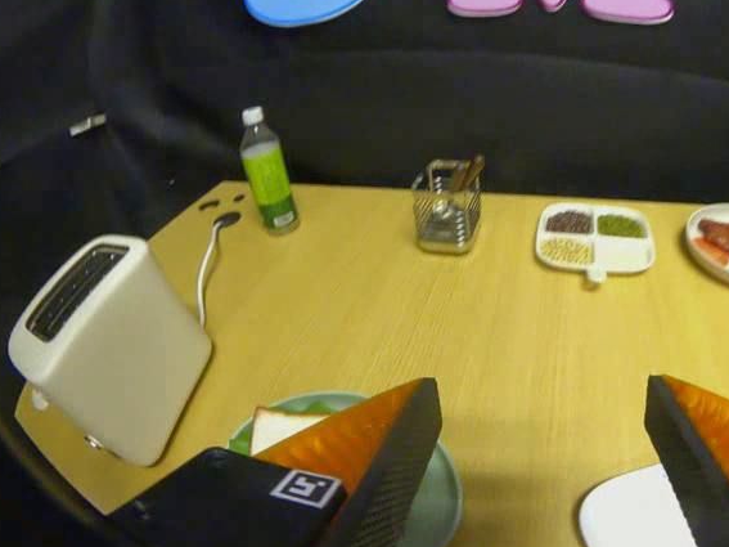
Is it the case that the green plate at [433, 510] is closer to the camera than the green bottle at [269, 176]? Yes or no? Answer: yes
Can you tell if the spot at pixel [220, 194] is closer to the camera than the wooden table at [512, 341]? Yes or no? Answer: no
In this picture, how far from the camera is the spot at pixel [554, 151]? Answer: 63.4 cm
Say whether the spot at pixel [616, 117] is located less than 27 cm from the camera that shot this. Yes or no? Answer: no
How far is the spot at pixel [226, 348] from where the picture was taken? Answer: 48.3 cm
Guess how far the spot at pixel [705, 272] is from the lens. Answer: 41.1 cm
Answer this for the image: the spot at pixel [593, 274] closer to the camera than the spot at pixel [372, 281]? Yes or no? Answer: yes
